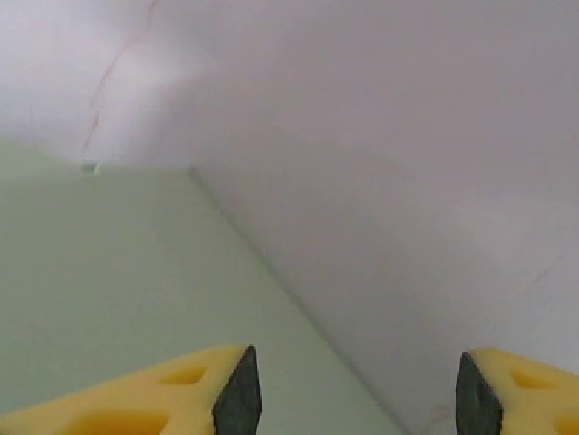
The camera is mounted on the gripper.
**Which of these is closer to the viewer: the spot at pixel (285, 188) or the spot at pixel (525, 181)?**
The spot at pixel (525, 181)

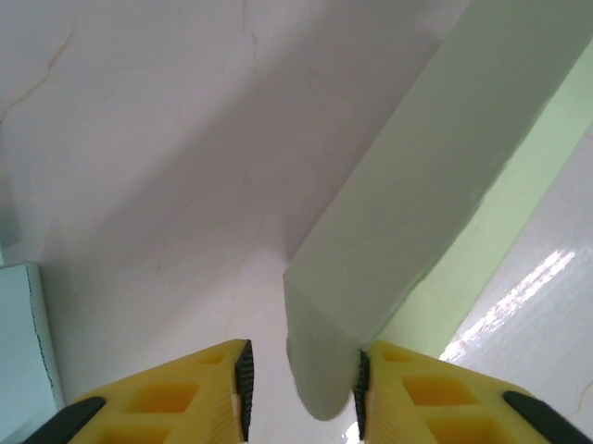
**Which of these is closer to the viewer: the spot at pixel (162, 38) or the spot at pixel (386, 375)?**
The spot at pixel (386, 375)

